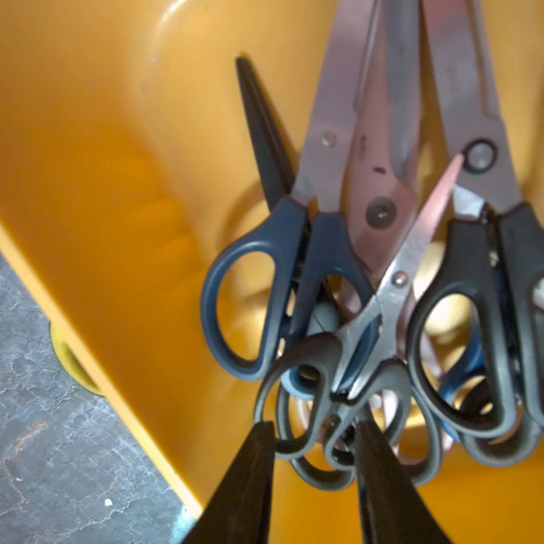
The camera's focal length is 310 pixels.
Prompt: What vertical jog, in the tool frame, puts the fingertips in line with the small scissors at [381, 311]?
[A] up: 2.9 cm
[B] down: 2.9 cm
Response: [A]

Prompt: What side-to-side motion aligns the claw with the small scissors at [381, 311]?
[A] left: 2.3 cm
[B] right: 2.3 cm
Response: [B]

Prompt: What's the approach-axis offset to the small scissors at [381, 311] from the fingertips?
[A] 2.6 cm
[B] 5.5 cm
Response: [A]

